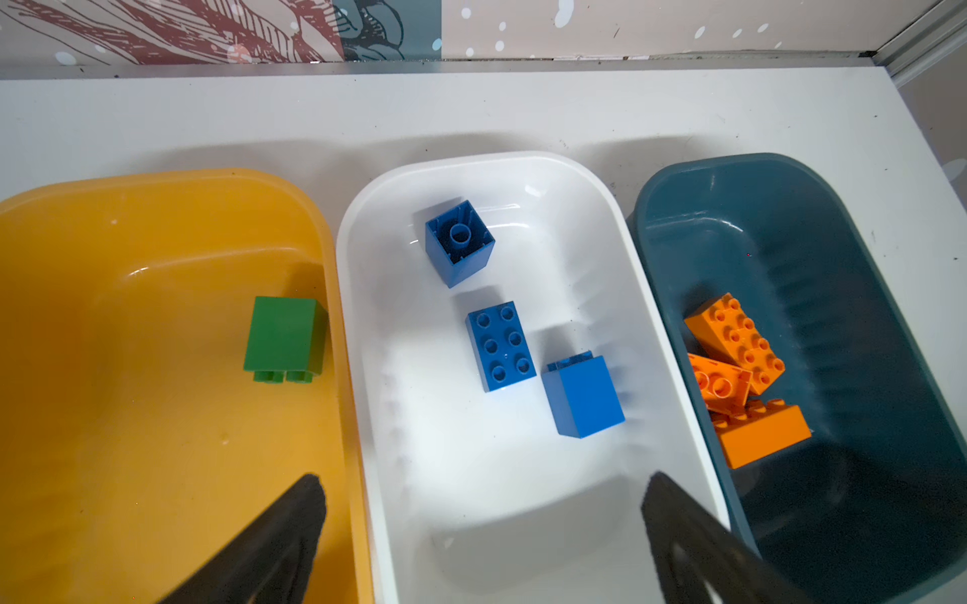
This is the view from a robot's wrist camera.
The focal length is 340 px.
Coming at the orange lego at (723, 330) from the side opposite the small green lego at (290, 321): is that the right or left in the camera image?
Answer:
right
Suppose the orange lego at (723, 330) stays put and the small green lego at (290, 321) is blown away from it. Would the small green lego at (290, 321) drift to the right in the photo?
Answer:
no
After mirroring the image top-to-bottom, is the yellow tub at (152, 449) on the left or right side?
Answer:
left
